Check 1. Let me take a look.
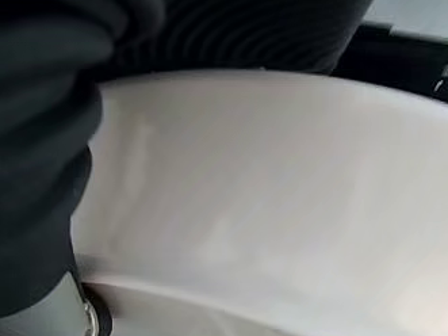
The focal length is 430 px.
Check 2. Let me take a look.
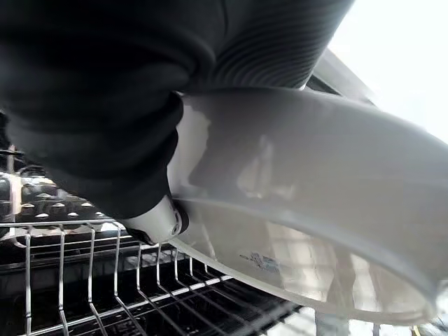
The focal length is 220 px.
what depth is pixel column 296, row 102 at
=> 82 millimetres.
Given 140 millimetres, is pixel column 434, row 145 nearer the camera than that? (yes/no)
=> Yes.
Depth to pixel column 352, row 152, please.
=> 76 millimetres.
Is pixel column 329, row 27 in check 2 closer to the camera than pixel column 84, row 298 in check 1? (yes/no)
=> Yes.
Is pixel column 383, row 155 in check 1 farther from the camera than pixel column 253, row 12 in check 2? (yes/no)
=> Yes.
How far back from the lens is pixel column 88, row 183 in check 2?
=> 69 millimetres.
